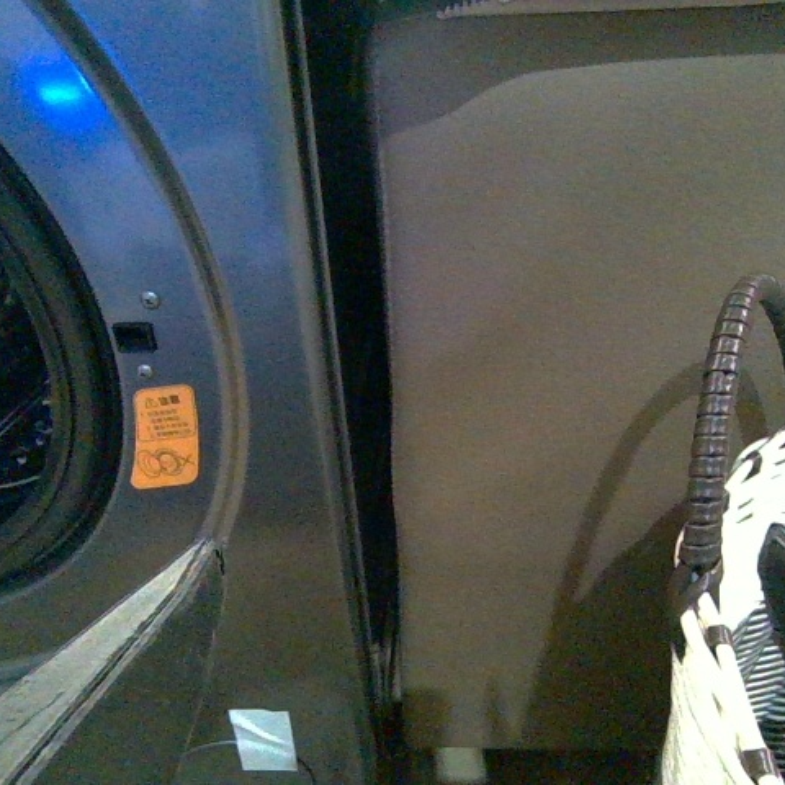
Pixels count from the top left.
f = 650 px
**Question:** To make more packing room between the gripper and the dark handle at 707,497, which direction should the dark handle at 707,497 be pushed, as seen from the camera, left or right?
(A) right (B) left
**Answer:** A

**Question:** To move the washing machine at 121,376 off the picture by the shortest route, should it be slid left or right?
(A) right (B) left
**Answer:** B

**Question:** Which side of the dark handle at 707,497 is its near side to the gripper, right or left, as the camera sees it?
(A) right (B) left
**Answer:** B

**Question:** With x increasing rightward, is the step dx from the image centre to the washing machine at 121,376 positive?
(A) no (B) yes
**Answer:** A

